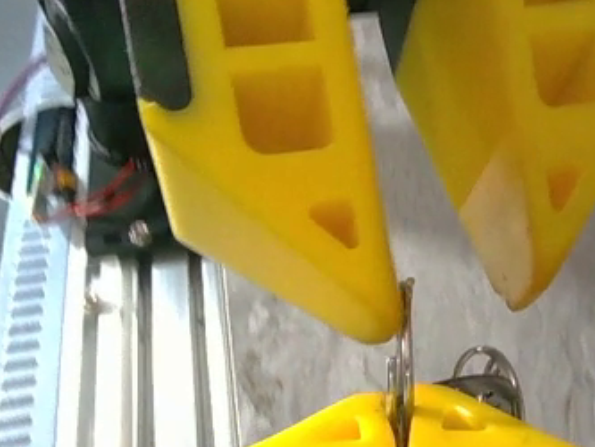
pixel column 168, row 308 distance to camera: 432 millimeters
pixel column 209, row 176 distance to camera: 81 millimeters
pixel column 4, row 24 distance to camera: 591 millimeters
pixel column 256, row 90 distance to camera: 84 millimeters
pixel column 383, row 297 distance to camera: 83 millimeters
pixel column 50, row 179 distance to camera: 481 millimeters
